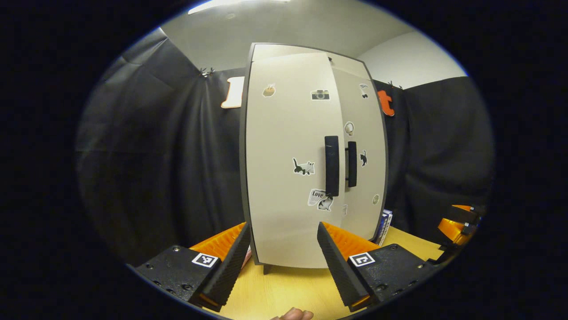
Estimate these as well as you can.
The spot at (x=390, y=166) sits deeper in the scene than the spot at (x=341, y=165), by 64.5 cm.
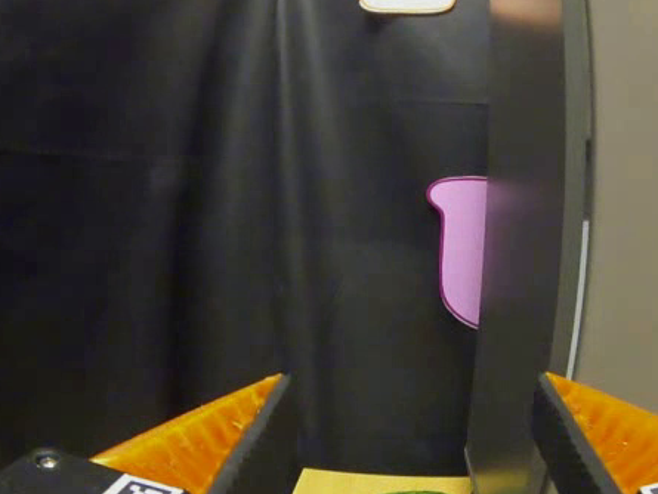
The spot at (x=485, y=2) sits deeper in the scene than the spot at (x=117, y=156), by 23.0 cm.
